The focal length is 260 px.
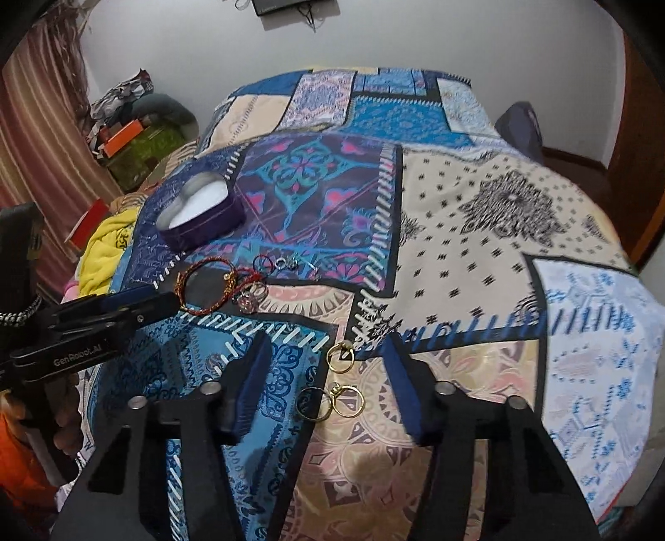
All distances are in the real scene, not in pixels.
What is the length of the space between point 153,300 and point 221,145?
0.51 metres

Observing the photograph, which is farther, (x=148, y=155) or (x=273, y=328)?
(x=148, y=155)

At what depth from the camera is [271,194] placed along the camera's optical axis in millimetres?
262

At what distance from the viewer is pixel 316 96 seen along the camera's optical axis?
1.877 ft

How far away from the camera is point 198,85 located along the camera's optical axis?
3.851 ft

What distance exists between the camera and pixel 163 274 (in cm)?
22.8

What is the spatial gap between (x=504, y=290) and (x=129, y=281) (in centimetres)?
36.5

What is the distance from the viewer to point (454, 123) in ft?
1.44

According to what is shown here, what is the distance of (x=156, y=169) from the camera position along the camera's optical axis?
985 mm

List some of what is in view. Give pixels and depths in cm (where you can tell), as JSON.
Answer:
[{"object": "patchwork bedspread", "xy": [478, 233], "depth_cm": 15.9}, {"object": "bracelet", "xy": [204, 287]}]

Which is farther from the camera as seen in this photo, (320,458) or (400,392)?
(320,458)

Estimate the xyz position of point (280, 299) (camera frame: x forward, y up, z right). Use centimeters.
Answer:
(19.2, -1.9, -3.3)

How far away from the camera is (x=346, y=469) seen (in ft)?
0.36

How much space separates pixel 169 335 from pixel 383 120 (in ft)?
1.81

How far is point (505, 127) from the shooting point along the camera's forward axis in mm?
943

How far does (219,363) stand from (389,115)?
1.905 ft

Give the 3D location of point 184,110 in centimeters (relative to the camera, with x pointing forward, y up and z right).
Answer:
(126.4, 110.1, -93.4)

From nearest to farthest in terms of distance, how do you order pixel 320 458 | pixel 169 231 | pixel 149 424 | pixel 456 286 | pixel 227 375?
pixel 149 424 → pixel 227 375 → pixel 320 458 → pixel 456 286 → pixel 169 231
